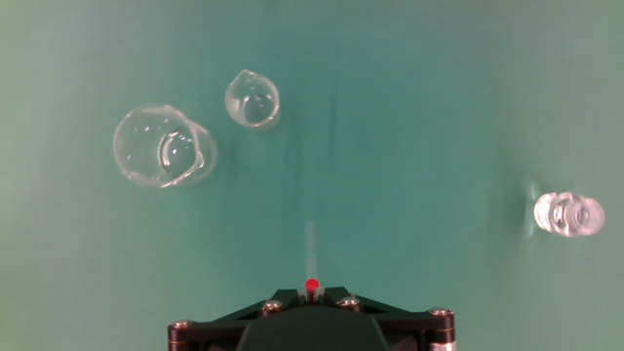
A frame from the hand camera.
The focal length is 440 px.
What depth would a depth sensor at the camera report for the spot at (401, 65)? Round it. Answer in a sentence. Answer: In camera coordinates, the spot at (401, 65) has a depth of 0.57 meters.
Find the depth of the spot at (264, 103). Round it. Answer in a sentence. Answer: In camera coordinates, the spot at (264, 103) has a depth of 0.56 meters.
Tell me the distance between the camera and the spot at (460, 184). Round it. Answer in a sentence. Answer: In this image, the depth of the spot at (460, 184) is roughly 0.56 meters.
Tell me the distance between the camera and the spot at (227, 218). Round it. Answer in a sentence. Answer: Measured from the camera, the spot at (227, 218) is 0.56 meters away.
